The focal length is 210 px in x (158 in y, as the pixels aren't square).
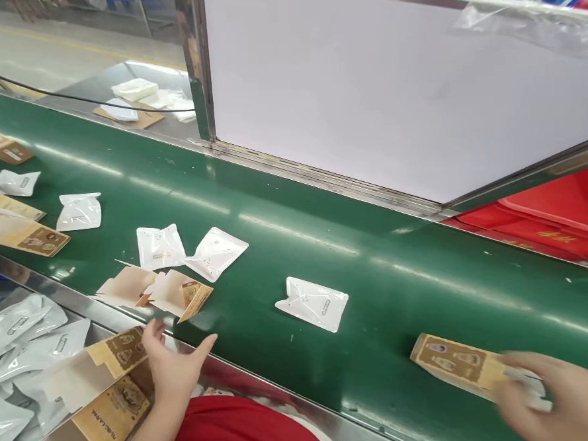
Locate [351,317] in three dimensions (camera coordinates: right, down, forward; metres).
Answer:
(0.116, 0.280, 0.499)

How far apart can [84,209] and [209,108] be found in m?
0.498

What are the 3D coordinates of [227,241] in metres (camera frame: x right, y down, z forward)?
(-0.156, 0.066, 0.472)

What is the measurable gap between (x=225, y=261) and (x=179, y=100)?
93.0cm

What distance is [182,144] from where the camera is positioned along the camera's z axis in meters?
0.668

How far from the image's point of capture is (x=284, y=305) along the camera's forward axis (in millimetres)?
448

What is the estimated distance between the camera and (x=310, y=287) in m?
0.478

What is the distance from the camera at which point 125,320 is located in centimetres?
35.7

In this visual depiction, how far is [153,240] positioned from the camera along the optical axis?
0.438 m

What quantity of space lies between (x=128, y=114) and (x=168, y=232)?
661 millimetres

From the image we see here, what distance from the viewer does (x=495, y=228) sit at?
2.595ft

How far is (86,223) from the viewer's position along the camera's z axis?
0.430 m

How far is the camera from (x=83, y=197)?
438mm

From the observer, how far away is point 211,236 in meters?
0.465

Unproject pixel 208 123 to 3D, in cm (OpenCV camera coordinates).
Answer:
(-25.1, -38.2, 57.5)

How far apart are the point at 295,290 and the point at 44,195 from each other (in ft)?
2.558
